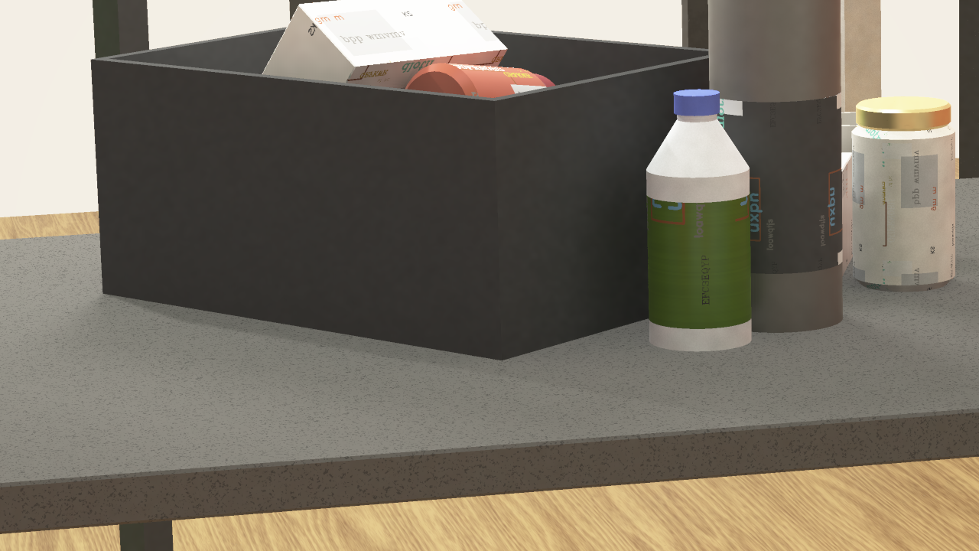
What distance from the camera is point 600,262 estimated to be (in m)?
2.278

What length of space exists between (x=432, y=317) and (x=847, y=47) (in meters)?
2.948

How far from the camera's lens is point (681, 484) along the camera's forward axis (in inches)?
186.21

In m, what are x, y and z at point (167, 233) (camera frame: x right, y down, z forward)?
(-0.226, -0.029, 2.401)

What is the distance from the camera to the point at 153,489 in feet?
6.428

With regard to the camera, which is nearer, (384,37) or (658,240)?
(658,240)

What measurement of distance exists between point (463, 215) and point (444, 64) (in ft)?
0.599

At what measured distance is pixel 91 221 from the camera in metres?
6.819

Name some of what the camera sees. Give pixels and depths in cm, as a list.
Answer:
- jar [903, 193]: 236.6 cm

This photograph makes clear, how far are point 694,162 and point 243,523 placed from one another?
246.7 cm

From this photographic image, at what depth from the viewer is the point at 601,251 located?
227.7 cm

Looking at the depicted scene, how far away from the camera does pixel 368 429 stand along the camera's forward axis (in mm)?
2041

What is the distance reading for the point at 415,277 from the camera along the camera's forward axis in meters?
2.250

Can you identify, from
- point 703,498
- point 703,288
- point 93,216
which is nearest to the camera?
point 703,288

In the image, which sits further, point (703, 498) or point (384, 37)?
point (703, 498)

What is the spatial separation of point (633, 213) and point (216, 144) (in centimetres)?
29.4

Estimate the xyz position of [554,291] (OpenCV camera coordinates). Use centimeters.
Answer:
(4.3, 1.1, 224.4)

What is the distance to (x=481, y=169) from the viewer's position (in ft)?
7.201
